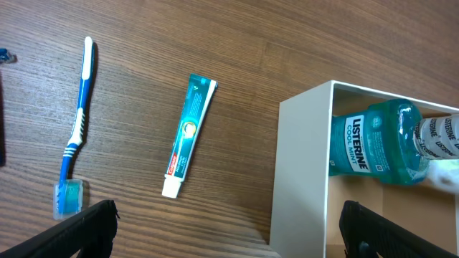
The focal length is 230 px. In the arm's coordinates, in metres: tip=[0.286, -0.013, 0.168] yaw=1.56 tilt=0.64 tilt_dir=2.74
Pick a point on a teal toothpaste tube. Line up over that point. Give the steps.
Teal toothpaste tube: pixel (201, 85)
Where the gripper would land: (186, 178)
Offset right in the picture ≈ 0.014 m
Offset up in the picture ≈ 0.109 m
Picture right, in the arm's axes = (cos(yaw), sin(yaw)) = (cos(1.56), sin(1.56)) = (0.011, 1.000)
Picture up, in the arm's axes = (-sin(yaw), cos(yaw)) = (-1.000, 0.011)
Move = offset right * picture right + offset up * picture up = 0.014 * (0.011, 1.000) + 0.109 * (-1.000, 0.011) = (-0.109, 0.015) m
New position = tip + move = (0.286, -0.013) + (-0.109, 0.015) = (0.177, 0.002) m
Distance to move = sqrt((-0.109)^2 + 0.015^2) = 0.110 m
Lined up before moving (within 0.02 m)? 0.110 >= 0.02, so no
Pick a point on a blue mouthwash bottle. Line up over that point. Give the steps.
Blue mouthwash bottle: pixel (374, 150)
Where the gripper would land: (186, 178)
Offset right in the picture ≈ 0.159 m
Offset up in the picture ≈ 0.031 m
Picture right, in the arm's axes = (cos(yaw), sin(yaw)) = (cos(1.56), sin(1.56)) = (0.011, 1.000)
Picture up, in the arm's axes = (-sin(yaw), cos(yaw)) = (-1.000, 0.011)
Move = offset right * picture right + offset up * picture up = 0.159 * (0.011, 1.000) + 0.031 * (-1.000, 0.011) = (-0.029, 0.159) m
New position = tip + move = (0.286, -0.013) + (-0.029, 0.159) = (0.257, 0.146) m
Distance to move = sqrt((-0.029)^2 + 0.159^2) = 0.162 m
Lined up before moving (within 0.02 m)? 0.162 >= 0.02, so no
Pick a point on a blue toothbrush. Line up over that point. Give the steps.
Blue toothbrush: pixel (69, 187)
Where the gripper would land: (186, 178)
Offset right in the picture ≈ -0.113 m
Offset up in the picture ≈ -0.006 m
Picture right, in the arm's axes = (cos(yaw), sin(yaw)) = (cos(1.56), sin(1.56)) = (0.011, 1.000)
Picture up, in the arm's axes = (-sin(yaw), cos(yaw)) = (-1.000, 0.011)
Move = offset right * picture right + offset up * picture up = -0.113 * (0.011, 1.000) + (-0.006) * (-1.000, 0.011) = (0.005, -0.113) m
New position = tip + move = (0.286, -0.013) + (0.005, -0.113) = (0.291, -0.126) m
Distance to move = sqrt(0.005^2 + (-0.113)^2) = 0.113 m
Lined up before moving (within 0.02 m)? 0.113 >= 0.02, so no
